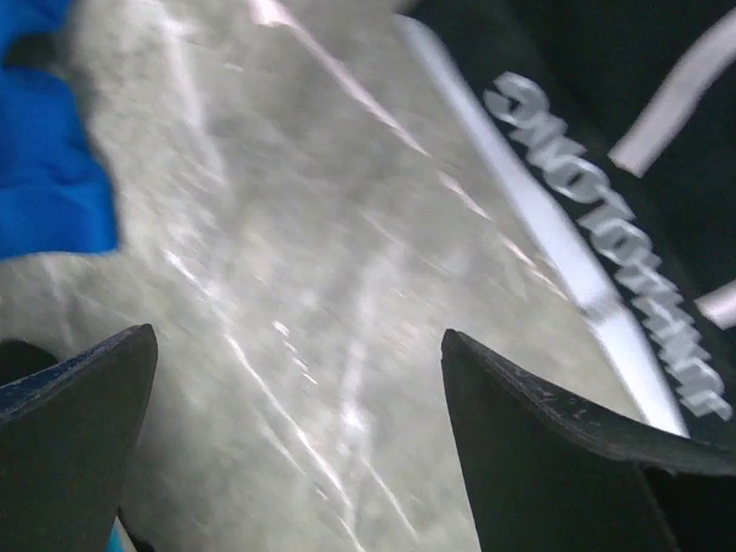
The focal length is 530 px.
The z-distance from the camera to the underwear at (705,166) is 0.23 meters.
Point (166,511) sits 0.26 meters from the camera.
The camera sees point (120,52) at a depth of 0.20 meters.
